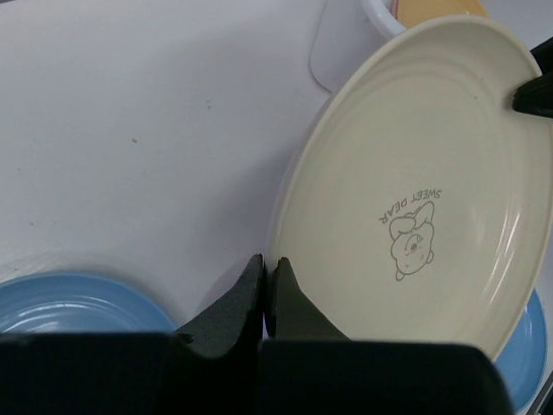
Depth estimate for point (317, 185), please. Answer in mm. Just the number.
152
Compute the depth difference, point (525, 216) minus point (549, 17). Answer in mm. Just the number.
-357
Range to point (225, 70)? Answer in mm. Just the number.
411
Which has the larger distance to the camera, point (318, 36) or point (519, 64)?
point (318, 36)
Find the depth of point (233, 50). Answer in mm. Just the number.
419
